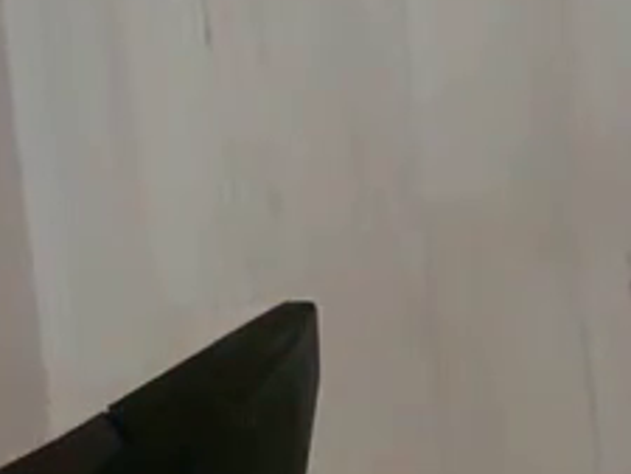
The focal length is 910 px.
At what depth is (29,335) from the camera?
1.080 ft

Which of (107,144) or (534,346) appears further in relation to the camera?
(107,144)

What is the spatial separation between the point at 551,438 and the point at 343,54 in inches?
5.15

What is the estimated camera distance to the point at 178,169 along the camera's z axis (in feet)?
0.99

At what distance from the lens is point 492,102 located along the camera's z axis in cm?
25.9

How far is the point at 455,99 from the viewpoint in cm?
26.3

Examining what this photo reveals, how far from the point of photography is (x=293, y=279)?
29.0 cm

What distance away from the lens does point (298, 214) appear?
11.28 inches

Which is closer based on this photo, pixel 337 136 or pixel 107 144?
pixel 337 136

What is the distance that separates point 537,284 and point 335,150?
74 mm

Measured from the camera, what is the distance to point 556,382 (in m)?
0.26

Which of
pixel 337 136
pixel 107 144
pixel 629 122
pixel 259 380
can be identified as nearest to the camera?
pixel 259 380

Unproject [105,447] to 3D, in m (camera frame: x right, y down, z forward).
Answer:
(-0.016, 0.016, 0.074)

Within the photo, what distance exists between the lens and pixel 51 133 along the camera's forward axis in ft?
1.04

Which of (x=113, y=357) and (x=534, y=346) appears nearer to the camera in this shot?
(x=534, y=346)

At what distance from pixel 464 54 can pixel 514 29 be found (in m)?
0.02

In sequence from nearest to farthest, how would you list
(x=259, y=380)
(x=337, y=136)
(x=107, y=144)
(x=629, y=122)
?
1. (x=259, y=380)
2. (x=629, y=122)
3. (x=337, y=136)
4. (x=107, y=144)

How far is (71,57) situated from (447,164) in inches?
5.17

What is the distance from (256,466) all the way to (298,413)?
1.3 cm

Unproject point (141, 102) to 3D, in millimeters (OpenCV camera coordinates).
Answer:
(-55, -44, 302)

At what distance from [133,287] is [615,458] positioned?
0.16 m

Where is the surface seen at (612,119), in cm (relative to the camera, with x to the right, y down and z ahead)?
(8.4, -3.3, 24.7)

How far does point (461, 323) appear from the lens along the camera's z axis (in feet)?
0.89
